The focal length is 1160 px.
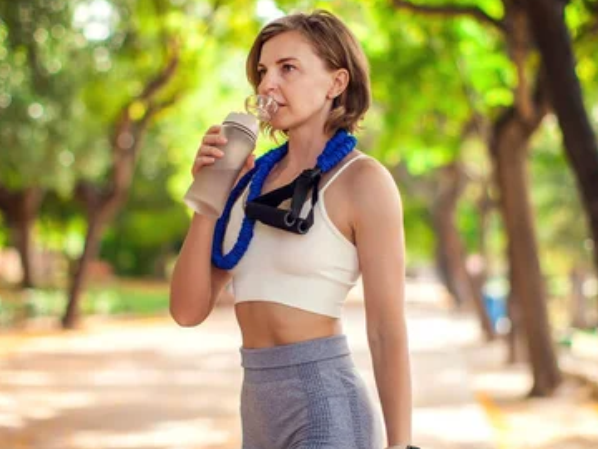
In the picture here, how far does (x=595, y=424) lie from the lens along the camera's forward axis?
13.1 meters

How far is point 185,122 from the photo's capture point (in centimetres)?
3746

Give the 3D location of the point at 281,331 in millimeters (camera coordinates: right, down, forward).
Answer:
(-44, 273, 2958)

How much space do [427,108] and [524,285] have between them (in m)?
3.89

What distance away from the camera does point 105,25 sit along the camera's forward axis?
92.0 feet

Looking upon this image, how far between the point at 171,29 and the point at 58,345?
7.71 m

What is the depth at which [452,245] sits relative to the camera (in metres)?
31.8

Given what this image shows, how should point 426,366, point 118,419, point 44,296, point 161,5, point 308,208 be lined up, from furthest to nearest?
point 44,296, point 161,5, point 426,366, point 118,419, point 308,208

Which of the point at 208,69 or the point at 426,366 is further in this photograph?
the point at 208,69

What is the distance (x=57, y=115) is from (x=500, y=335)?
12673 mm

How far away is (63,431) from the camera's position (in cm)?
1184

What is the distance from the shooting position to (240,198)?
10.4 feet

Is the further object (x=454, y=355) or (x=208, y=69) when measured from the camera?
(x=208, y=69)

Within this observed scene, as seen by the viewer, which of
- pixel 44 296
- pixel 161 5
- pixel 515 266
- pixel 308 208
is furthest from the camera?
pixel 44 296

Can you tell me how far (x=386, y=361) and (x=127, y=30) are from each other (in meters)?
26.2

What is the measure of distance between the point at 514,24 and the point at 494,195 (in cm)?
1278

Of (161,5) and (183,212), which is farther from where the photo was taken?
(183,212)

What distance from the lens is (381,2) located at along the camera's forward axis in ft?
46.1

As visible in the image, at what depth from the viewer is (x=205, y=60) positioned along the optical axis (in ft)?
94.7

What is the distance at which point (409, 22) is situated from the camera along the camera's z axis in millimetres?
15545

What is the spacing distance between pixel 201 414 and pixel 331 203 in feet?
36.2

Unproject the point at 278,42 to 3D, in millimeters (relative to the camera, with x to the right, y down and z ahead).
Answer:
(-54, -474, 3034)

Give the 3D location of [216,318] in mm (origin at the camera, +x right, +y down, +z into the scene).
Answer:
(-3044, 3475, 43040)
